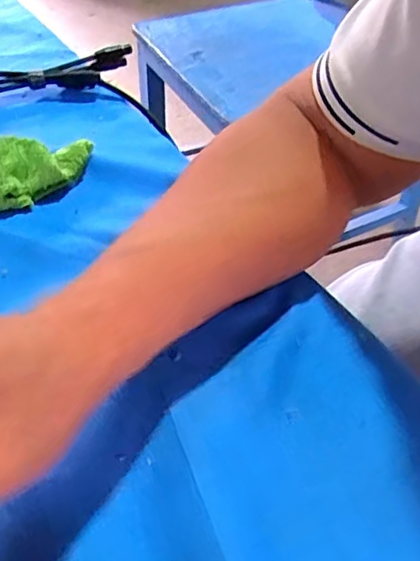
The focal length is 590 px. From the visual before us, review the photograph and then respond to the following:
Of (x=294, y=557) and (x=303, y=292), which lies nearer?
(x=294, y=557)

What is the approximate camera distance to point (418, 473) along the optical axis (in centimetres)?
28.5

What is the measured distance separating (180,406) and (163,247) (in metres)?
0.074

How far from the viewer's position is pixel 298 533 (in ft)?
0.853

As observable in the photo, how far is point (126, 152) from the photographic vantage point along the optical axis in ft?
1.382

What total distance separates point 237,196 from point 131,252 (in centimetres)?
7.0

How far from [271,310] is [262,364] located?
0.130ft

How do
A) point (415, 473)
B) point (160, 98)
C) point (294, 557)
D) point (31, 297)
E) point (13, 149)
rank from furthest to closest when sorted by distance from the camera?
point (160, 98) > point (13, 149) > point (31, 297) > point (415, 473) > point (294, 557)

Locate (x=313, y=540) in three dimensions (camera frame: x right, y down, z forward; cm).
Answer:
(4.0, 10.2, 26.0)

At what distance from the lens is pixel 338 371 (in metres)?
0.310

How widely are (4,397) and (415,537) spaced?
0.587 feet

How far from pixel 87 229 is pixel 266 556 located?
20.0 centimetres

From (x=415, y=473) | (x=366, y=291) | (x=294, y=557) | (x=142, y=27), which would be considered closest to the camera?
(x=294, y=557)

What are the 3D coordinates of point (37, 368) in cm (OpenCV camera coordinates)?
(-6.0, 3.0, 20.7)

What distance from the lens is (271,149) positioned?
0.331 meters

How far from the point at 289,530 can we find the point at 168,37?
2.892 ft

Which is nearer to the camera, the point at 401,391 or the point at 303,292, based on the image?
the point at 401,391

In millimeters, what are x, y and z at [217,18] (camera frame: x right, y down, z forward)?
(16, -472, 1030)

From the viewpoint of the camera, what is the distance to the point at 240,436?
0.279 meters

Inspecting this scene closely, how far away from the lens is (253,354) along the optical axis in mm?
313

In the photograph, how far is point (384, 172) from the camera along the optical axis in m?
0.360

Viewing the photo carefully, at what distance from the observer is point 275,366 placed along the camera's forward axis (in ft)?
1.012

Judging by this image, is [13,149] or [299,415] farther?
[13,149]
